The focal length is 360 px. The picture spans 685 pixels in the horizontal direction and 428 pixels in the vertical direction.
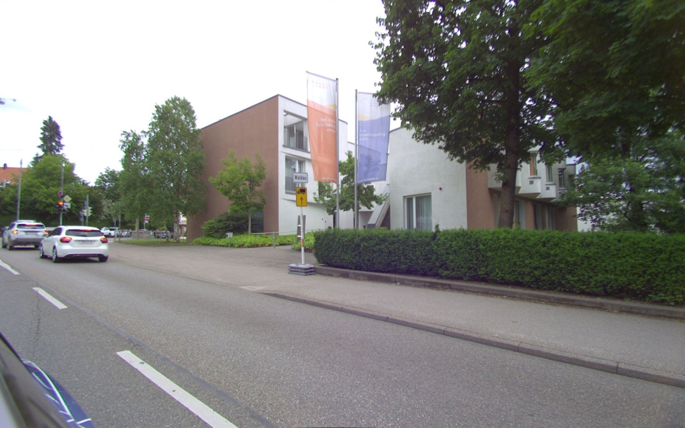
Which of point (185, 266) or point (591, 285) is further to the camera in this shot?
point (185, 266)

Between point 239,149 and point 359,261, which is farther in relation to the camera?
point 239,149

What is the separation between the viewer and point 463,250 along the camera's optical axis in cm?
841

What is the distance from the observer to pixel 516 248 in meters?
7.67

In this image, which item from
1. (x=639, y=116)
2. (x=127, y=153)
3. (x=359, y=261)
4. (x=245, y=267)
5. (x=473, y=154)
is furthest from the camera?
(x=127, y=153)

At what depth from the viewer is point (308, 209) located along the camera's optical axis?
27232mm

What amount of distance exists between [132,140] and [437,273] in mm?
25869

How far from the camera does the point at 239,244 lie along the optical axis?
21.6 meters

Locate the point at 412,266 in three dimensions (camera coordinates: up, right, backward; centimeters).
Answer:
(-139, 200, -939)

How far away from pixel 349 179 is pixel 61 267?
1477 centimetres

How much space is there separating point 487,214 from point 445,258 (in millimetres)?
12392

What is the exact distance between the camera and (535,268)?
7.41m

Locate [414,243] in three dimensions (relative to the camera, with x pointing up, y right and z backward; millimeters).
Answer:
(-774, 2000, -9233)

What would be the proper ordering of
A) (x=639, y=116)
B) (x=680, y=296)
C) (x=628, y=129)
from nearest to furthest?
1. (x=680, y=296)
2. (x=639, y=116)
3. (x=628, y=129)

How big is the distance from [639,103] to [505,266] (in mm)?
3845

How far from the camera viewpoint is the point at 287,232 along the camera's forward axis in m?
24.7

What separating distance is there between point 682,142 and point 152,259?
3034 cm

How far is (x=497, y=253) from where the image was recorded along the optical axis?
312 inches

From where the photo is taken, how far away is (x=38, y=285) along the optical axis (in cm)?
834

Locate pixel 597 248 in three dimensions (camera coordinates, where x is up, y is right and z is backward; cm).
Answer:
(-65, 489, -670)

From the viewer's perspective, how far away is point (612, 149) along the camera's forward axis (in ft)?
24.8

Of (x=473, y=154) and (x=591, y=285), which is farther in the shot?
(x=473, y=154)

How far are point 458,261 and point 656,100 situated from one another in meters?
4.93
